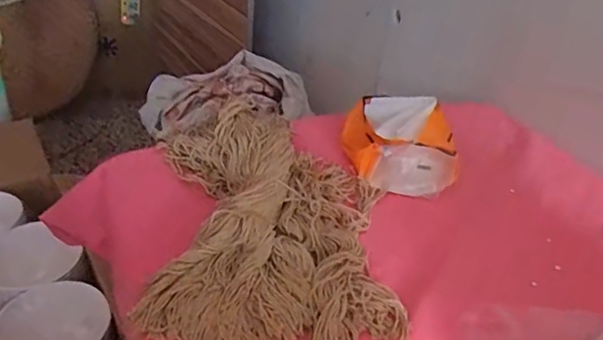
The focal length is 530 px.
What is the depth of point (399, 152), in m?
0.59
